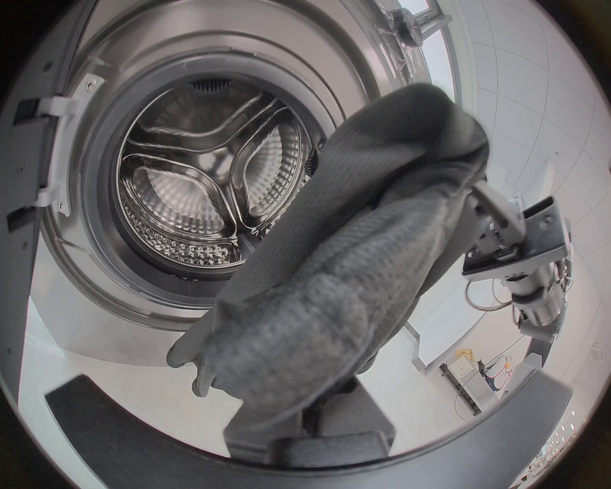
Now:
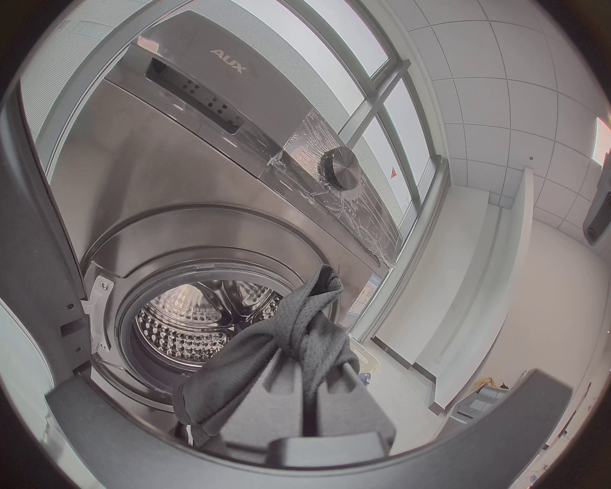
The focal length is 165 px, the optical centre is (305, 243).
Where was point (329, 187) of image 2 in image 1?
[395, 34]
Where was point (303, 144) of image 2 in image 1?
out of view
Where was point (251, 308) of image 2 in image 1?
[259, 219]
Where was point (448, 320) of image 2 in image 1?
[442, 282]
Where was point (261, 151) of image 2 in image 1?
out of view
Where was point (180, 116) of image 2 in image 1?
out of view
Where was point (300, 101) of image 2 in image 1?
out of view
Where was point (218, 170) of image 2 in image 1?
out of view
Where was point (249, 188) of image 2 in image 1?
out of view
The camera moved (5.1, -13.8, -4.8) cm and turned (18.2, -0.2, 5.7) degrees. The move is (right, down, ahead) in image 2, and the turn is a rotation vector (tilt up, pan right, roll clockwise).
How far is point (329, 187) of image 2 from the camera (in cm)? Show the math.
In image 1: (395, 34)
Lens distortion: too large to triangulate
Estimated depth ≈ 20.4 cm
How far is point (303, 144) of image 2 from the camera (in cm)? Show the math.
In image 1: out of view, so can't triangulate
Estimated depth ≈ 17.0 cm
